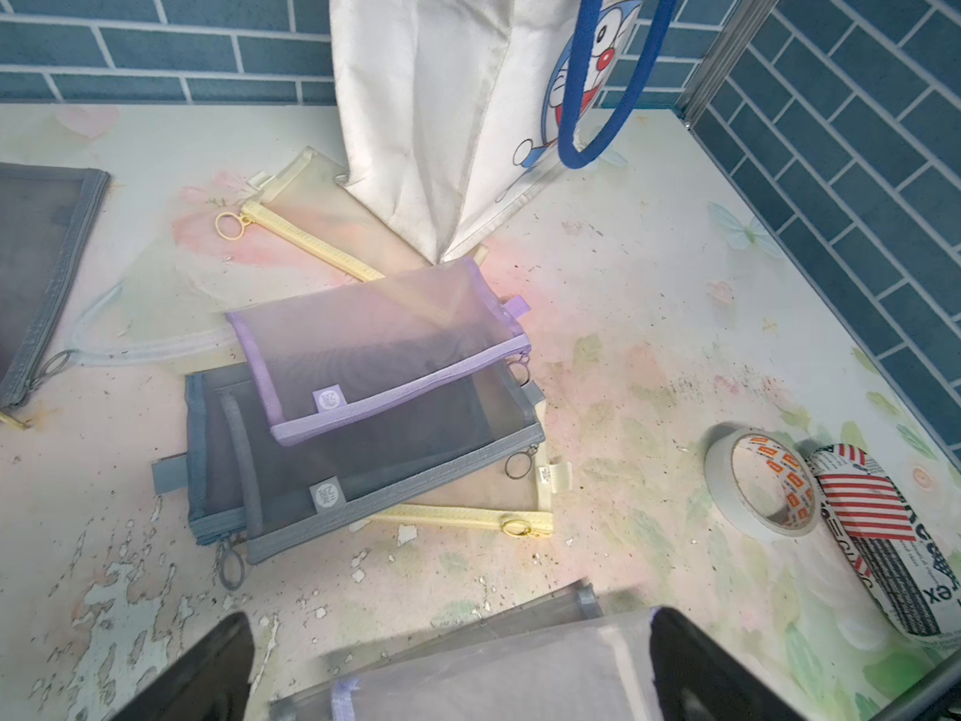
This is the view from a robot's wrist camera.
Prompt: If the end effector travels 17 cm straight along where it's pointed, does it stop short of the loose pouch at (544, 662)?
Response: nope

Prompt: Move the jaws to point at the loose pouch at (544, 662): how far each way? Tell me briefly.
Response: Roughly 6.4 cm to the right and 19.7 cm down.

